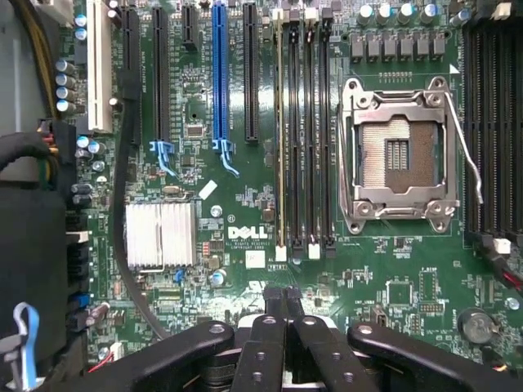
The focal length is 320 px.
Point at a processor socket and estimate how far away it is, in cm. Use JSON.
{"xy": [396, 135], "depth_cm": 21.1}
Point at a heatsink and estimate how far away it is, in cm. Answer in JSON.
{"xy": [160, 229], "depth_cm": 21.6}
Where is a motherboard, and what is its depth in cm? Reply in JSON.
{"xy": [300, 159], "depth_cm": 21.5}
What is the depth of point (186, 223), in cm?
21.5
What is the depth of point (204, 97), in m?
0.220
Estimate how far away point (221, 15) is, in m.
0.210
